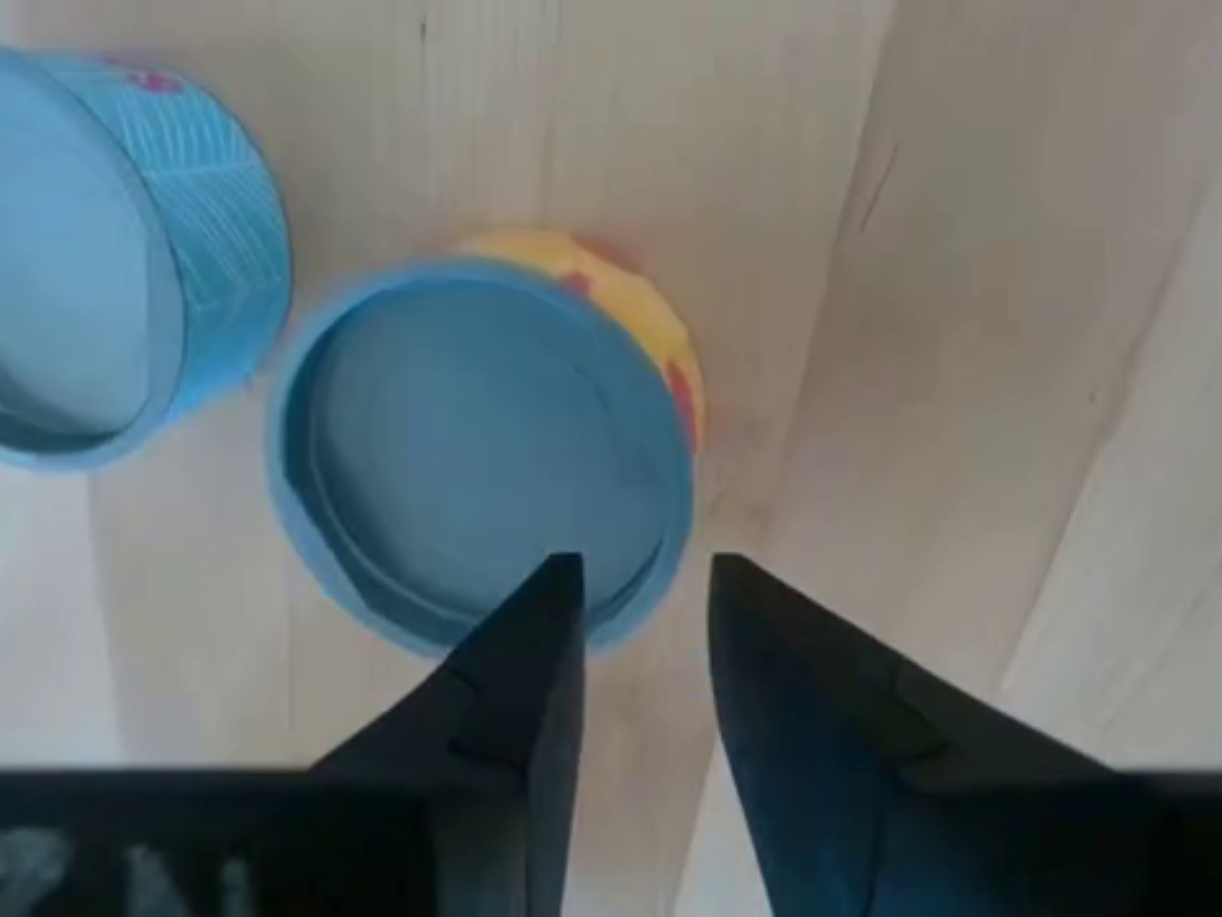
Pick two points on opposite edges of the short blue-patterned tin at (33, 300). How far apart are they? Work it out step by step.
Actual span ≈ 6.4 cm
Edges: (9, 460), (70, 56)
Apparent span = √((70 − 9)² + (460 − 56)²) = 409 px
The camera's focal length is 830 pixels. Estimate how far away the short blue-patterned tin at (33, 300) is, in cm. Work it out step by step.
Depth = focal length × actual span / apparent span = 830 × 6.4 / 409 = 13.0 cm
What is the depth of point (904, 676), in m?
0.070
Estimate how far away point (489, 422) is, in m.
0.124
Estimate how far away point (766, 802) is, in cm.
8.8
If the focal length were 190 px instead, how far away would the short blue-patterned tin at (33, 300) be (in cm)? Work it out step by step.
Depth = focal length × actual span / apparent span = 190 × 6.4 / 409 = 3.0 cm
